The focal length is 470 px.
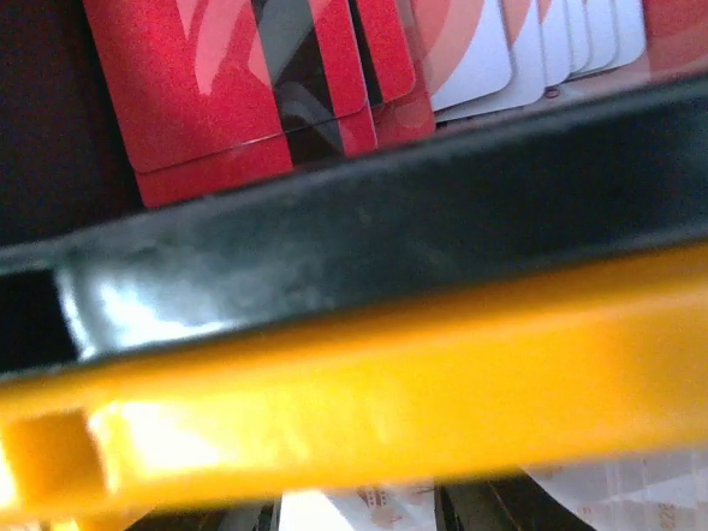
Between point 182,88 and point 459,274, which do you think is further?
point 182,88

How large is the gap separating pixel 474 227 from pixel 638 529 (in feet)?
0.341

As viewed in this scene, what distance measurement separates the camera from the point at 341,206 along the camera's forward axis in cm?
3.0

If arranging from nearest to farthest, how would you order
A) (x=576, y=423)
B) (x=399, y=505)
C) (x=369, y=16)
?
1. (x=576, y=423)
2. (x=369, y=16)
3. (x=399, y=505)

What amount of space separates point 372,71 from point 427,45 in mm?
11

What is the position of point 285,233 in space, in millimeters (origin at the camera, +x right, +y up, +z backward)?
(-4, 2, -30)

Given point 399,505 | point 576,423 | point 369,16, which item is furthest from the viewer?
point 399,505

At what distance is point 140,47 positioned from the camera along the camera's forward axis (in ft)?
0.295

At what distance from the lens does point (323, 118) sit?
3.38 inches

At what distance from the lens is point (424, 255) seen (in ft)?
0.096

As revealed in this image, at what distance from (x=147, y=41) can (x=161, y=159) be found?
0.86 inches

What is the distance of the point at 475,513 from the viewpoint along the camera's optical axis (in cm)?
7.0

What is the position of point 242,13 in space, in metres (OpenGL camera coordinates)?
(-0.020, 0.045, -0.085)

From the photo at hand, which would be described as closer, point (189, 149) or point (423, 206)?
point (423, 206)

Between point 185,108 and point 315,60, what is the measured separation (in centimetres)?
2.8

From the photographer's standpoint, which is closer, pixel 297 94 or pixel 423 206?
pixel 423 206

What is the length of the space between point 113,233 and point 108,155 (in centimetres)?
7.4

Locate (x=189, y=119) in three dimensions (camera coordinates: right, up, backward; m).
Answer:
(-0.032, 0.029, -0.092)

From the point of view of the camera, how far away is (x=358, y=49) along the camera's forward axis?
82 mm

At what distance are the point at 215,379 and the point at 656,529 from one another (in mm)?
109

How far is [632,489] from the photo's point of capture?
9.6cm

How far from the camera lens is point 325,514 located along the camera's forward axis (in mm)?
103

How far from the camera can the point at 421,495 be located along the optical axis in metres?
0.099
